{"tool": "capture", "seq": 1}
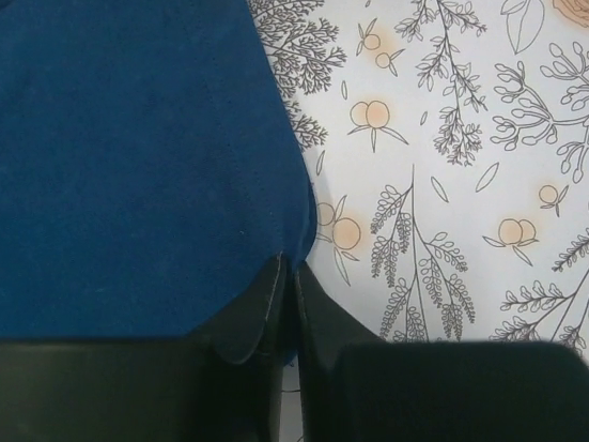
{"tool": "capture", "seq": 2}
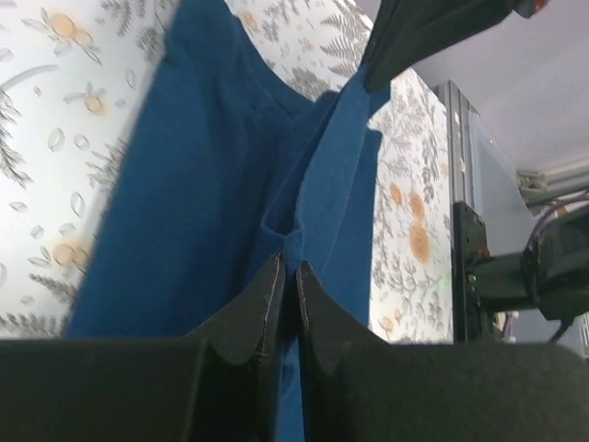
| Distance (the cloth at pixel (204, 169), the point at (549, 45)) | 492 mm |
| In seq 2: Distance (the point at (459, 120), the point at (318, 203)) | 480 mm |
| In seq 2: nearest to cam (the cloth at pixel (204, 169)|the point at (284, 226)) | the point at (284, 226) |
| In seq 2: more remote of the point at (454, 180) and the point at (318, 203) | the point at (454, 180) |
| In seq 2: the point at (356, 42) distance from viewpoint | 426 mm |
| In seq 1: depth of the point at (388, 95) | 162 mm |
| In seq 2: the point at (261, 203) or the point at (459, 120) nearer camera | the point at (261, 203) |
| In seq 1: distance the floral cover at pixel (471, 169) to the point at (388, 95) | 42 mm |
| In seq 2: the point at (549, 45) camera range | 514 mm |
